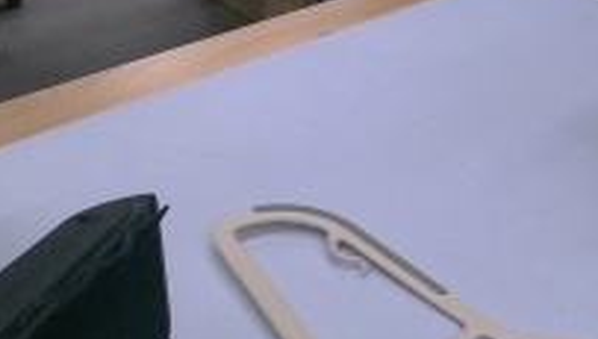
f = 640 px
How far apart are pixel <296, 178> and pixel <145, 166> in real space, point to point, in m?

0.097 m.

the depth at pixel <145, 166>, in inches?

16.7 in.

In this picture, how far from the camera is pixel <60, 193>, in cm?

40.5 cm.

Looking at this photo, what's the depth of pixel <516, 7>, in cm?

60.7 cm.

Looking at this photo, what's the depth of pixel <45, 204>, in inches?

15.6 in.

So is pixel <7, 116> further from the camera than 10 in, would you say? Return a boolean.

True

